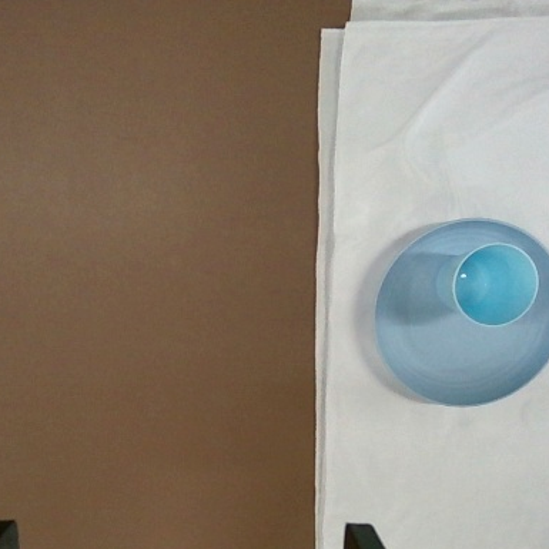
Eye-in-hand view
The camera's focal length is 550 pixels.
Determine the physical width of the plate seen at <454, 361>. (Unit: centimetres)
19.7 cm
Quick one: depth of the plate seen at <454, 361>? (Unit: centimetres)
59.4 cm
